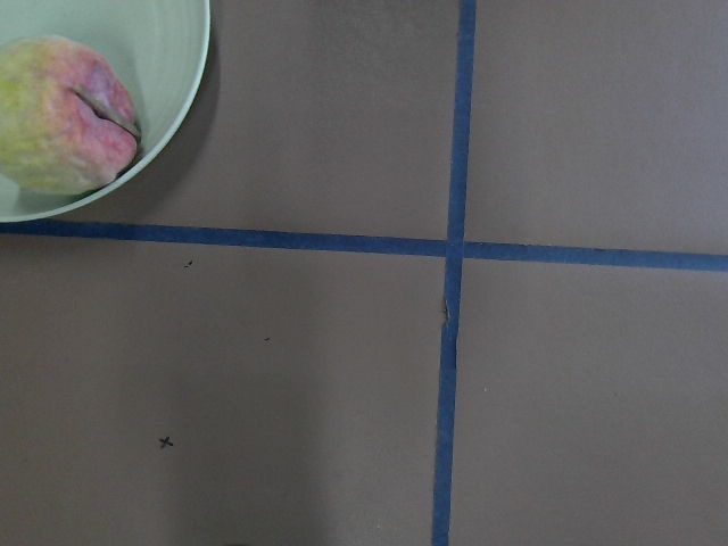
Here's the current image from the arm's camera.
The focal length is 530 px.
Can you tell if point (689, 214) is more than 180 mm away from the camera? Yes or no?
yes
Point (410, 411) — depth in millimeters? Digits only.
315
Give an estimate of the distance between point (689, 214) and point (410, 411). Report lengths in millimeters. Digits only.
208
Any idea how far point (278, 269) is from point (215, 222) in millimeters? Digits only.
47
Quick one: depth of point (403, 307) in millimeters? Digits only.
317
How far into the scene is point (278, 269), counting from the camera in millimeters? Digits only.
317
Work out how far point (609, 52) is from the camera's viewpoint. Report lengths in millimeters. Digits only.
323
